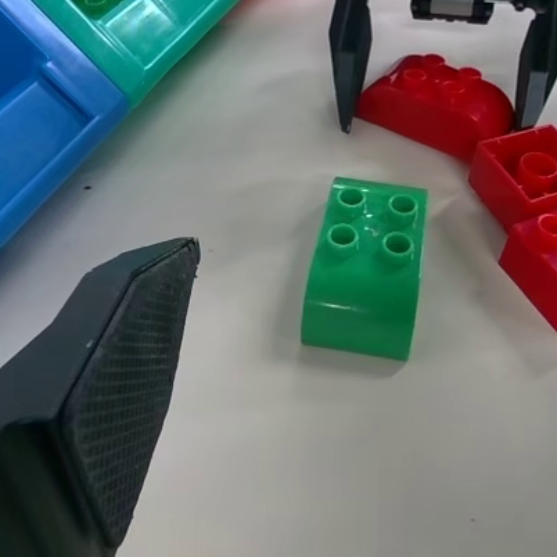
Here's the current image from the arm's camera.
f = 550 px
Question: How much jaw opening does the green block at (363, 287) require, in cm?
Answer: About 3.2 centimetres.

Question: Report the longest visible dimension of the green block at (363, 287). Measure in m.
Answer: Probably 0.056 metres.

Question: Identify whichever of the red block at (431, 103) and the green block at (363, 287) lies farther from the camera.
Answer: The red block, by depth.

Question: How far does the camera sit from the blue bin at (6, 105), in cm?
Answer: Looks like 16.2 centimetres.

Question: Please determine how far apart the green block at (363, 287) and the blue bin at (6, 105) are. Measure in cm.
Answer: Approximately 12.0 centimetres.

